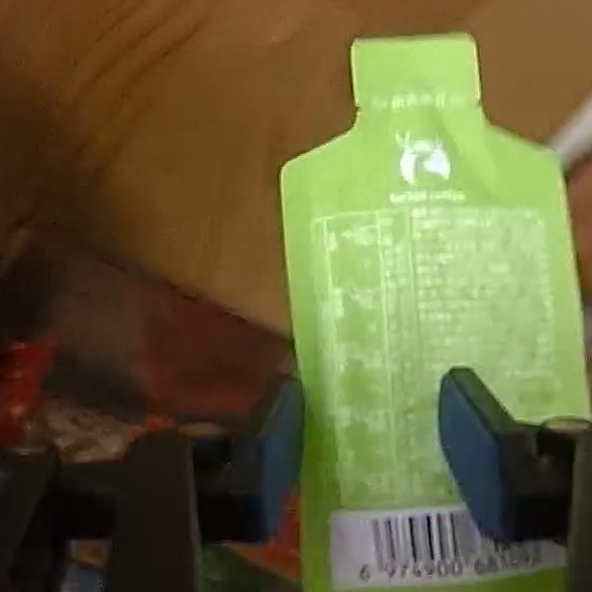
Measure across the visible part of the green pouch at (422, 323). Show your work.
Real span ≈ 5.3 cm
Edge pixels: (294, 331), (579, 315)
Apparent span = √((579 - 294)² + (331 - 315)²) = 285 px
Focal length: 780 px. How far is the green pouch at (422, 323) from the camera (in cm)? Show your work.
Depth = focal length · real span / apparent span = 780 · 5.3 / 285 = 14.5 cm
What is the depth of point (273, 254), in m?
0.358
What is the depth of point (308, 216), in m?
0.146
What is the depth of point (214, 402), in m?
0.289
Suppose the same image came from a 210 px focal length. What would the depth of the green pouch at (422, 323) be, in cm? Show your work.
Depth = focal length · real span / apparent span = 210 · 5.3 / 285 = 3.9 cm
